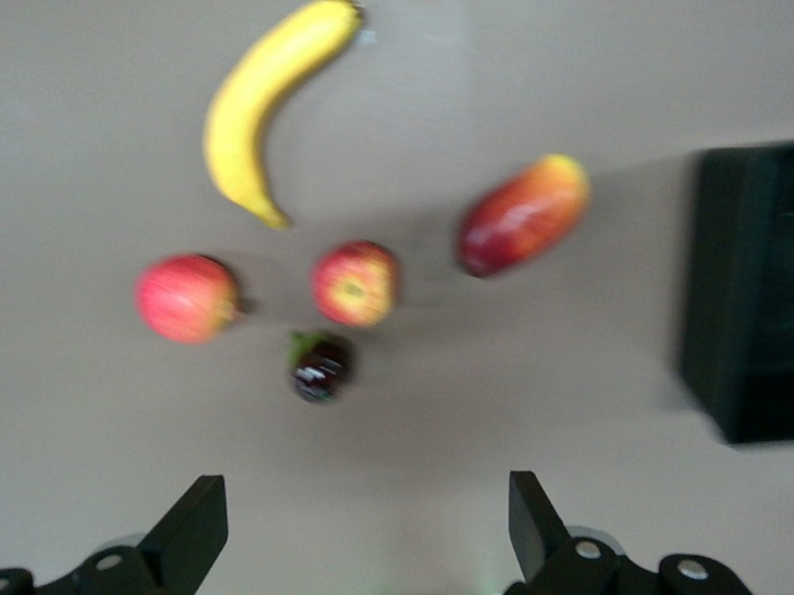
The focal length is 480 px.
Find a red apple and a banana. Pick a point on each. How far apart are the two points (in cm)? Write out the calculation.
Red apple: at (354, 279), depth ≈ 38.8 cm
Banana: at (302, 44), depth ≈ 35.0 cm
Offset in the image plane ≈ 17.5 cm
Depth offset = 38.8 − 35.0 = 3.8 cm
Straight-line distance = √(offset in the image plane² + depth offset²) = √(17.5² + 3.8²) = 17.9 cm
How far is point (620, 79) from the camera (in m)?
0.384
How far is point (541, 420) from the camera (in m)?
0.501
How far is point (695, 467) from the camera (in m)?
0.516
